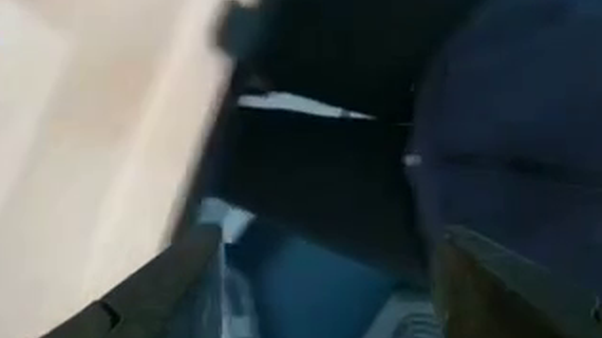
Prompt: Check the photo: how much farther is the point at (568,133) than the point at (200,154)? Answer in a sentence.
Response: It's 18.3 cm farther away.

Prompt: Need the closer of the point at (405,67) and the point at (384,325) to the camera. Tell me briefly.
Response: The point at (405,67), I think.

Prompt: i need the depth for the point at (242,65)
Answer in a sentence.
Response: It's about 30.6 cm away.

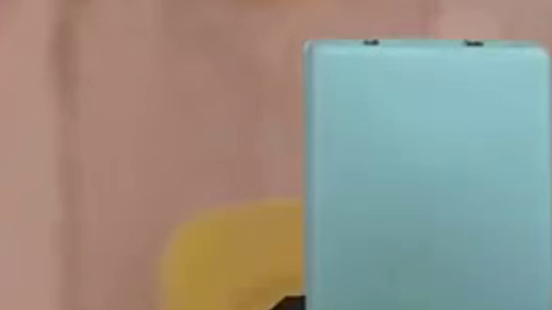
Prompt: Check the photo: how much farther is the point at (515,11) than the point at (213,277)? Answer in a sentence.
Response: It's 8.8 cm farther away.

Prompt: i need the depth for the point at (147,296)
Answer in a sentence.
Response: It's about 29.6 cm away.

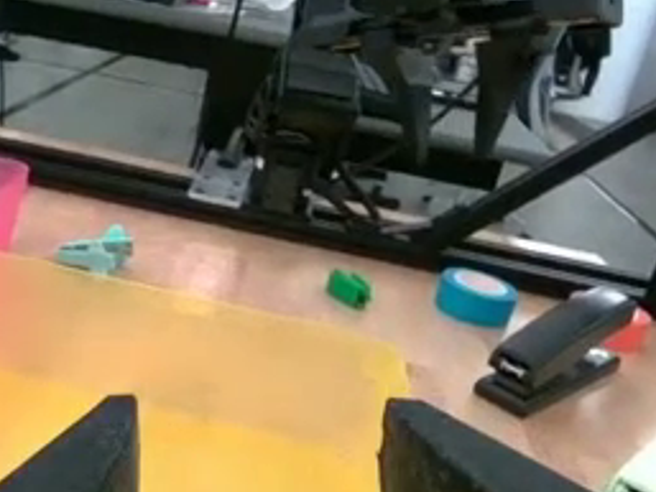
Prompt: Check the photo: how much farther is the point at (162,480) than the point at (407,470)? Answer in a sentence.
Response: It's 28.7 cm farther away.

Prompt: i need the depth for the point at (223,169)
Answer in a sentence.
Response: It's about 84.7 cm away.

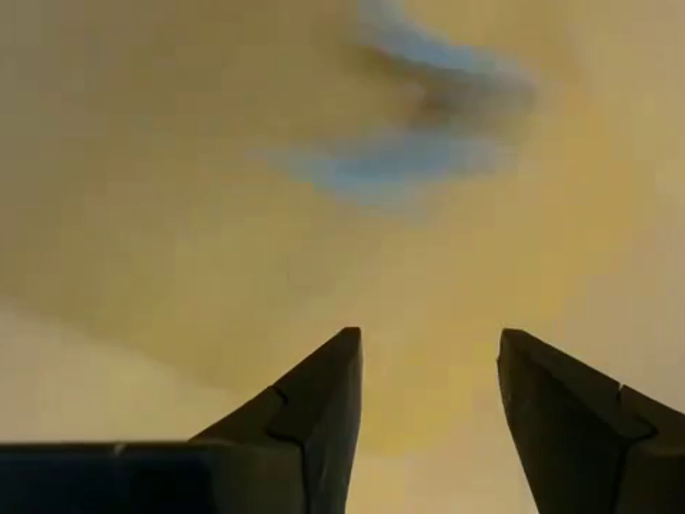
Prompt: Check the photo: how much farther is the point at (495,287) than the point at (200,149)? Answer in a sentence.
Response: It's 5.8 cm farther away.

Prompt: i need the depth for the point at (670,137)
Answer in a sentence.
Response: It's about 17.3 cm away.

